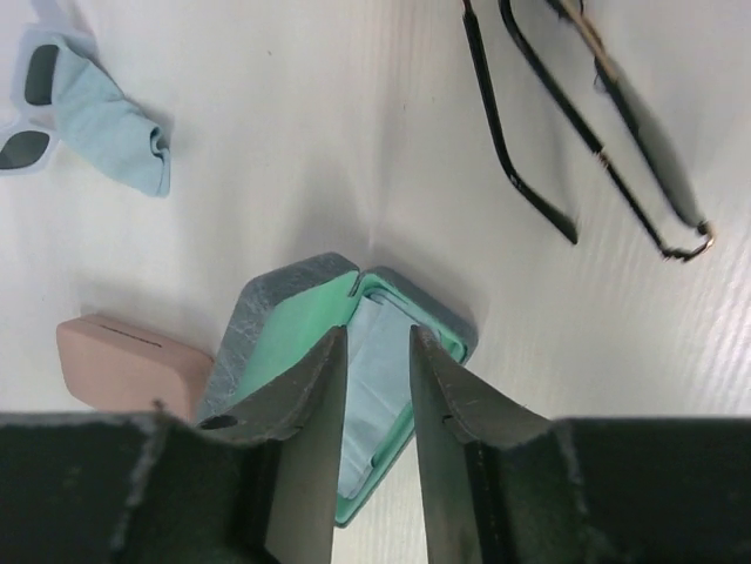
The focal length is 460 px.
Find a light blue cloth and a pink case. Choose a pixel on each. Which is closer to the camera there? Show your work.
Light blue cloth: at (100, 123), depth ≈ 30.5 cm
Pink case: at (121, 367), depth ≈ 33.7 cm
Depths: 30.5 < 33.7
Closer: light blue cloth
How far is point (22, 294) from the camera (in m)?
0.460
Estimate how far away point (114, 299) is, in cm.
37.8
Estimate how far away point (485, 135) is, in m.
0.199
